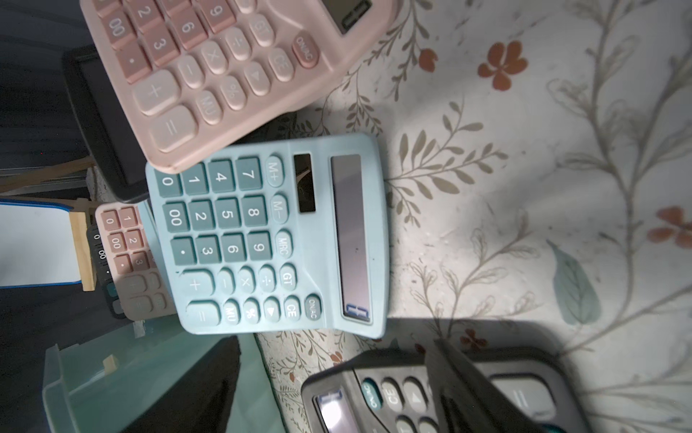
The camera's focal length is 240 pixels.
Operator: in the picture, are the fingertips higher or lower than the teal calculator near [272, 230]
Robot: In the picture, the fingertips appear lower than the teal calculator near [272, 230].
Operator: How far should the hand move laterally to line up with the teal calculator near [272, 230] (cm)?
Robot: From here, 4.1 centimetres to the left.
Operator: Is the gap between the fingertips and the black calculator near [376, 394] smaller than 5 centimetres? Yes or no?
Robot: no
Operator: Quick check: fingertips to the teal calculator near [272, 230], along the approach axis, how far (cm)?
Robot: Still 7.0 centimetres.
